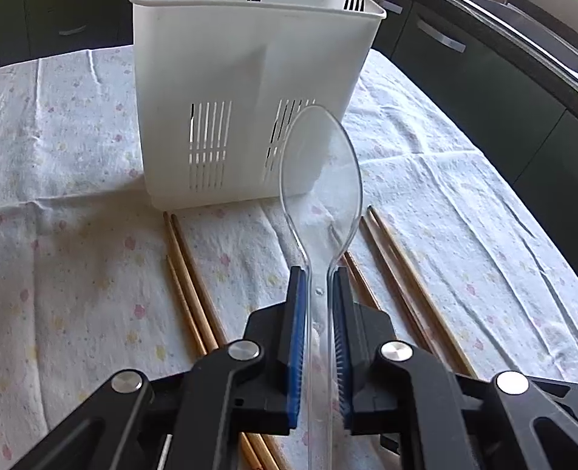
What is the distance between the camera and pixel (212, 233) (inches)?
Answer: Approximately 10.3 in.
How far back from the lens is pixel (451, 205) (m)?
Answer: Approximately 0.333 m.
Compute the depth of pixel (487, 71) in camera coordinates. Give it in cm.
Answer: Approximately 59.2 cm.
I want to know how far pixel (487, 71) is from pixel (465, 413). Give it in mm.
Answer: Approximately 716 mm.
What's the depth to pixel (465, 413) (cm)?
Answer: Approximately 6.6 cm.
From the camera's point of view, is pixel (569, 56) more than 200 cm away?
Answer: Nope.
